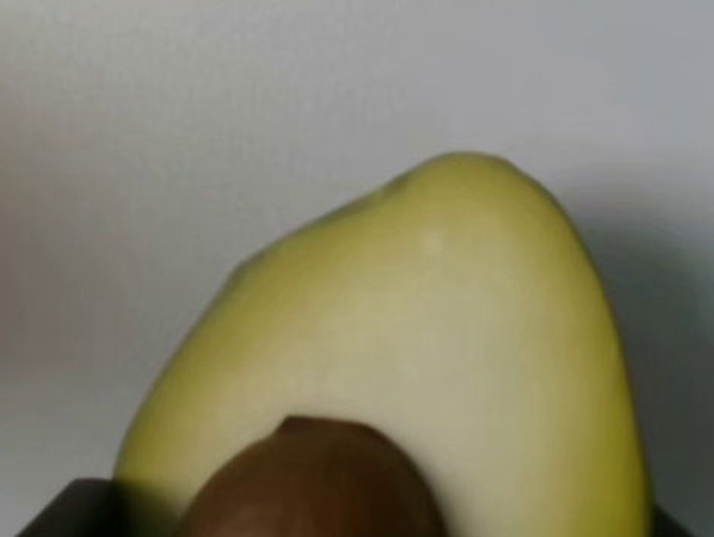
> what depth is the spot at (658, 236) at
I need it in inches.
approx. 4.9 inches
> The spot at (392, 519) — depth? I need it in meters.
approx. 0.088 meters
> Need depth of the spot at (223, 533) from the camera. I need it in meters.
approx. 0.087 meters
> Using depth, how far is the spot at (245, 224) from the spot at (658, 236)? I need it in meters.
approx. 0.057 meters
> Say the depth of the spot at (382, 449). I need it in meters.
approx. 0.093 meters
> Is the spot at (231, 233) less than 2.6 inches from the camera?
nope
